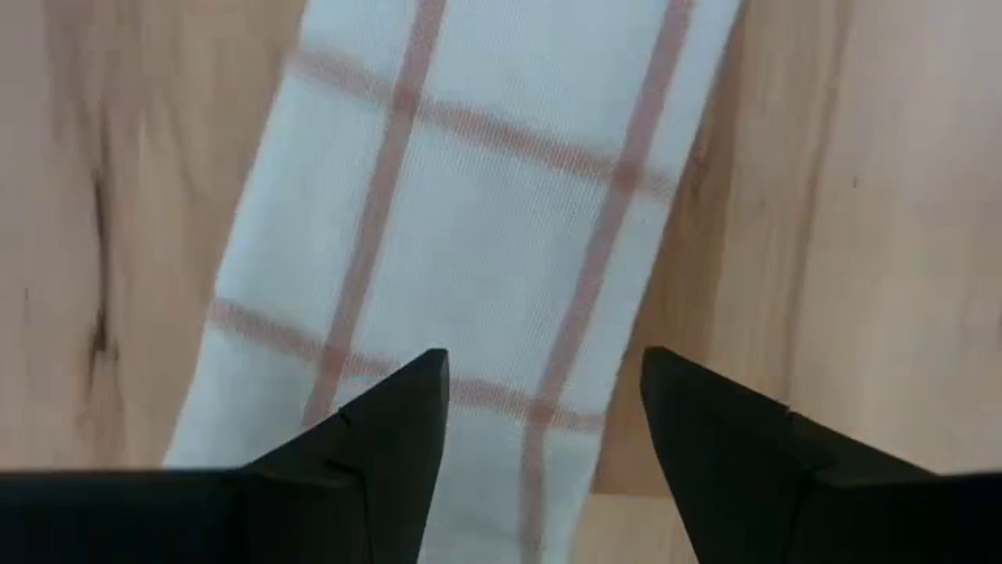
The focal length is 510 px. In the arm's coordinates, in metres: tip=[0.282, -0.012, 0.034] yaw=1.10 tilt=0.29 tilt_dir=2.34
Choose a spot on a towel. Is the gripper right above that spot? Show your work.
Towel: at (464, 174)
Going straight down, the gripper lands at: (527, 342)
Gap right in the image: about -0.018 m
Gap up in the image: about 0.048 m
Image right, in the arm's axes = (cos(yaw), sin(yaw)) = (cos(1.10), sin(1.10)) = (0.454, 0.891)
Image up, in the arm's axes = (-sin(yaw), cos(yaw)) = (-0.891, 0.454)
Move = gap right * image right + gap up * image up = -0.018 * (0.454, 0.891) + 0.048 * (-0.891, 0.454) = (-0.051, 0.006) m
New position = tip + move = (0.282, -0.012) + (-0.051, 0.006) = (0.231, -0.006) m
Distance to move = sqrt((-0.051)^2 + 0.006^2) = 0.051 m
Lined up (within 0.02 m)? 0.051 >= 0.02, so no
